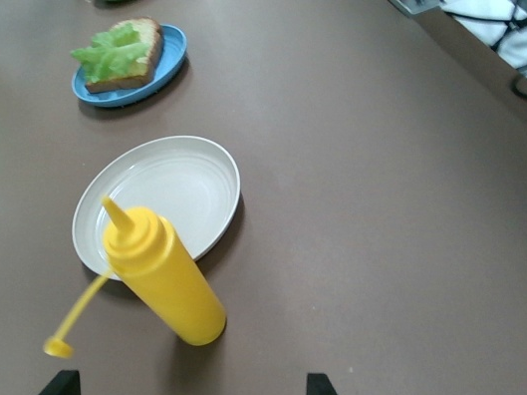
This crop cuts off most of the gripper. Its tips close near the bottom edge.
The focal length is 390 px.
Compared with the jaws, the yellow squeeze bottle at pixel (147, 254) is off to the left.
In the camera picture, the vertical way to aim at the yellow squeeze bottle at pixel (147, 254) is up.
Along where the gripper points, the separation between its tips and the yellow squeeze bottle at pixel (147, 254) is 6.7 cm.
